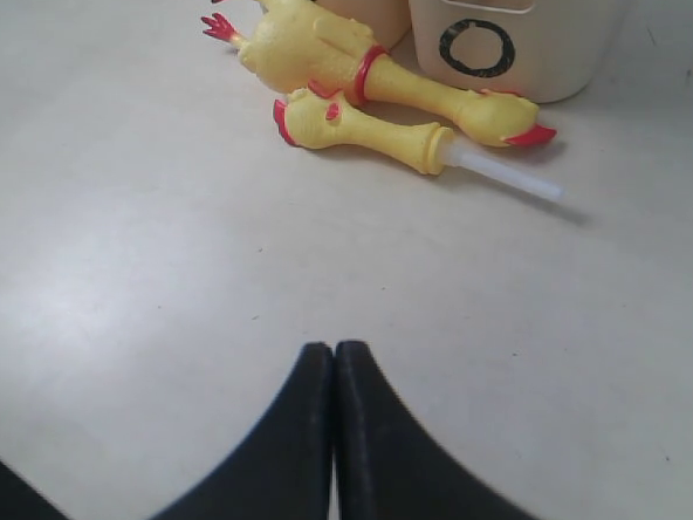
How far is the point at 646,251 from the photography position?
0.399 meters

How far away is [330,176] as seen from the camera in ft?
1.599

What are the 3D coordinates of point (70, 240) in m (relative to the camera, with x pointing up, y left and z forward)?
(0.017, 0.237, 0.495)

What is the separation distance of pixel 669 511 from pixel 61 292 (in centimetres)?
43.6

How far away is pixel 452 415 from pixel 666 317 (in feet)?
0.486

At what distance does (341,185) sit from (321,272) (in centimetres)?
8.6

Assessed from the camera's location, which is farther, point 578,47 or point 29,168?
point 29,168

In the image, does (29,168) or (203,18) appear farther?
(203,18)

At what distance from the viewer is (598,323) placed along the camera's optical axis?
1.233 ft

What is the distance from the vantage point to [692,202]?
41.5 cm

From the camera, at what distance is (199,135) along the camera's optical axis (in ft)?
1.792

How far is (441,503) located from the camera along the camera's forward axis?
2.61 inches

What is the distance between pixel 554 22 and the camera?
1.378 feet

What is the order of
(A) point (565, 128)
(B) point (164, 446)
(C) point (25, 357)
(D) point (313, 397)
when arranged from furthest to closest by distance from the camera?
(A) point (565, 128) > (C) point (25, 357) > (B) point (164, 446) > (D) point (313, 397)

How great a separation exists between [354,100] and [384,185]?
87 mm

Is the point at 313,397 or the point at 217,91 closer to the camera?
the point at 313,397

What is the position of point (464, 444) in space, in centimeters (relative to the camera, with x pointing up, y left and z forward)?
(-10.8, -6.9, 34.8)

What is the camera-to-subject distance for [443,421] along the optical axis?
0.357 m

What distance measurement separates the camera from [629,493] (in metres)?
0.321

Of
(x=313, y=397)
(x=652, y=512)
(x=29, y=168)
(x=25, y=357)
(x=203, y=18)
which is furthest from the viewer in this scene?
(x=203, y=18)

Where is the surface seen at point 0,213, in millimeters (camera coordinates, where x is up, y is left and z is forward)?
(43, 320, 529)

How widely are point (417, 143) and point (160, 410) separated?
0.879ft

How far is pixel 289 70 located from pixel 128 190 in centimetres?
18.2
